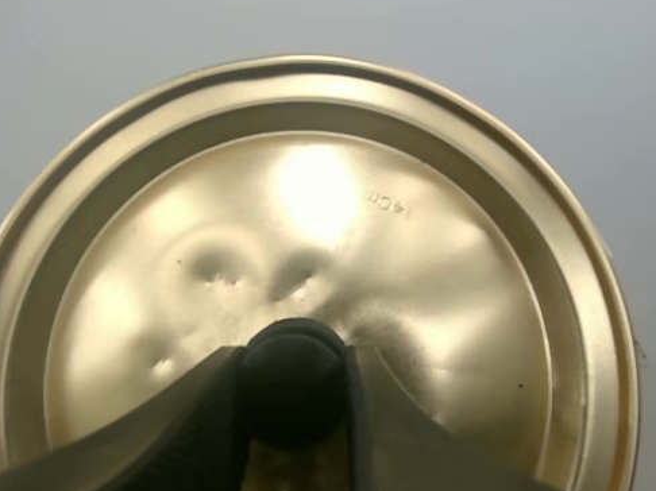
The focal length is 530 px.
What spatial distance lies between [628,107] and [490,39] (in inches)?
4.68

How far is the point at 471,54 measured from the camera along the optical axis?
0.369m

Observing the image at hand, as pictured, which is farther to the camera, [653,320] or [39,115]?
[653,320]

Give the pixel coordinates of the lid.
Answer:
[305, 266]

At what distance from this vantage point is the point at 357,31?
36.3cm

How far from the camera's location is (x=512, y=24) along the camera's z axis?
369mm

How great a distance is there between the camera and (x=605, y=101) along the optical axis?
379 mm

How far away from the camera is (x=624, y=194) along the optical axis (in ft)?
1.284

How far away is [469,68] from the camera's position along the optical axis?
1.209 feet

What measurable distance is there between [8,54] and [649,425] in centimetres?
56.8

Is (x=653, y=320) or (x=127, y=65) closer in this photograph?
(x=127, y=65)

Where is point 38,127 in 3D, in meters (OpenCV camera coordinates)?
(-0.192, -0.079, 0.354)

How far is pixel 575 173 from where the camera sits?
38.5 centimetres

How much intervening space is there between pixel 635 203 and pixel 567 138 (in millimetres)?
78

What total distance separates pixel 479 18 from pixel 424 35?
0.140 feet

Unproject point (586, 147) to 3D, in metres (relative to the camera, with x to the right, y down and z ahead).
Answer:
(0.194, -0.073, 0.381)

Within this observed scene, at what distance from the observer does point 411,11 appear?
0.364 m
